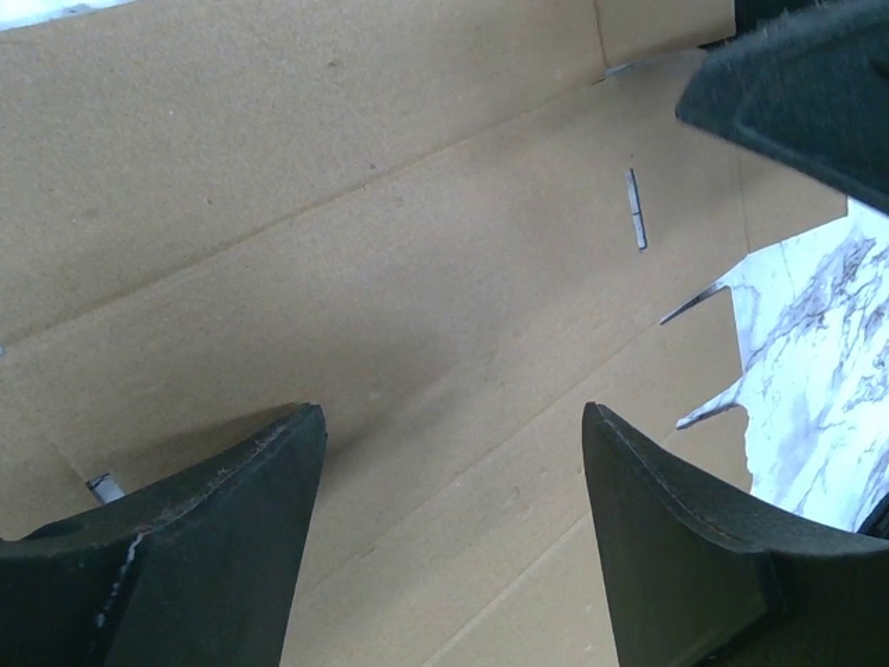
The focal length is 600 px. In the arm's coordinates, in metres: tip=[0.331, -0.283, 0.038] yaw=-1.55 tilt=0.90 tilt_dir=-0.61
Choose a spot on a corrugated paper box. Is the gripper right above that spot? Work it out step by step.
Corrugated paper box: at (254, 204)
Going straight down, the gripper lands at: (401, 395)
Offset right in the picture ≈ -0.037 m
Offset up in the picture ≈ 0.052 m
Picture right, in the arm's axes = (cos(yaw), sin(yaw)) = (cos(-1.55), sin(-1.55)) = (0.021, -1.000)
Picture up, in the arm's axes = (-sin(yaw), cos(yaw)) = (1.000, 0.021)
Move = offset right * picture right + offset up * picture up = -0.037 * (0.021, -1.000) + 0.052 * (1.000, 0.021) = (0.051, 0.038) m
Target = tip + move = (0.331, -0.283) + (0.051, 0.038) = (0.382, -0.245) m
Length of the move = sqrt(0.051^2 + 0.038^2) = 0.064 m
Lined up (within 0.02 m)? 0.064 >= 0.02, so no
